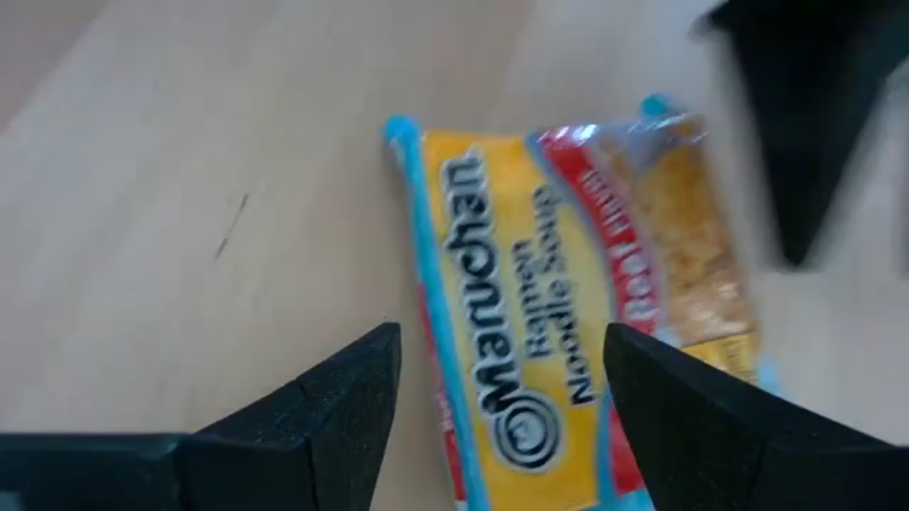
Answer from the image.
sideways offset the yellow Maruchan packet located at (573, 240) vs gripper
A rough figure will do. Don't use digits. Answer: three centimetres to the right
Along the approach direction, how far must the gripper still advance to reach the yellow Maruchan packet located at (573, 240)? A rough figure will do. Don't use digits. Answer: five centimetres
